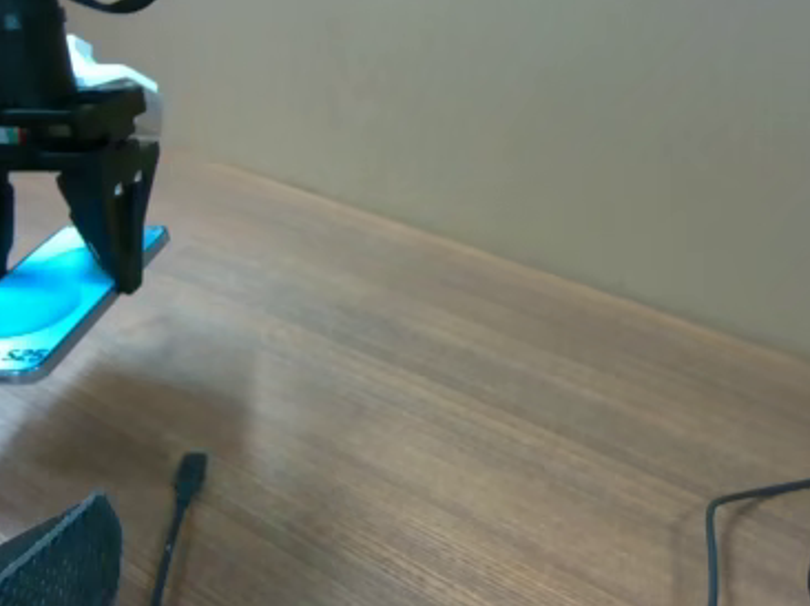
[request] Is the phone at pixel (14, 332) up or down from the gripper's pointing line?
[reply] Down.
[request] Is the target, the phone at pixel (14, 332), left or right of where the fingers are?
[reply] Left.
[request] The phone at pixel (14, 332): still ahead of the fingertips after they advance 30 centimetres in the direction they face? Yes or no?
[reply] no
